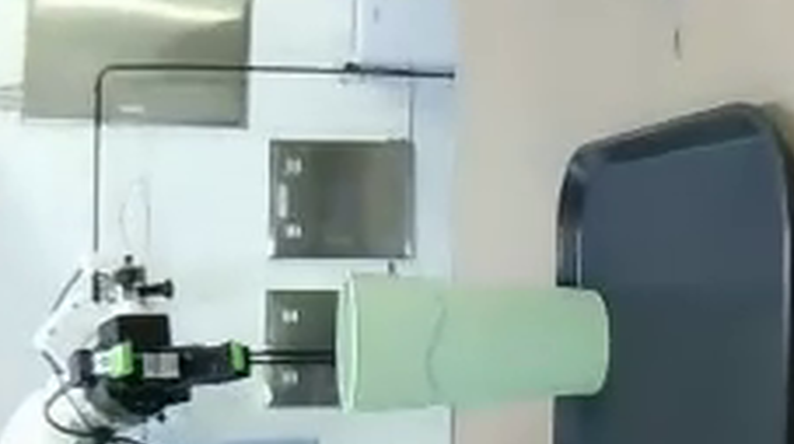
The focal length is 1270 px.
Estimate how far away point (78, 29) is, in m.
4.216
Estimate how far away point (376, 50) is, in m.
4.412
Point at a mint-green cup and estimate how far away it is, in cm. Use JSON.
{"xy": [417, 337], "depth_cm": 72.9}
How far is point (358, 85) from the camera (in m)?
4.457
